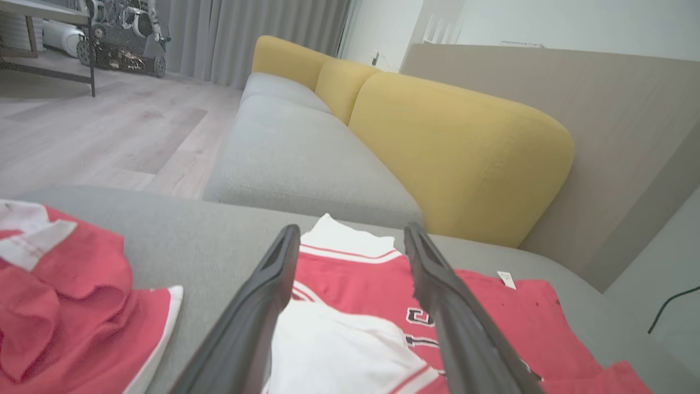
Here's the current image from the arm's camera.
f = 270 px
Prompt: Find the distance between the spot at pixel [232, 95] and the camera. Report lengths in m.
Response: Around 2.797 m

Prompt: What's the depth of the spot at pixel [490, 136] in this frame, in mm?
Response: Around 659 mm

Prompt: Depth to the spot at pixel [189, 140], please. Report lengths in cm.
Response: Around 147.6 cm

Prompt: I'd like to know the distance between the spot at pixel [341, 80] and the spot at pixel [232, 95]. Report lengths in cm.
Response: Around 156.4 cm

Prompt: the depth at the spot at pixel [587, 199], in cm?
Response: Around 69.9 cm

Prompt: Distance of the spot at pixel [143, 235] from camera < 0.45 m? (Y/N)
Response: Y

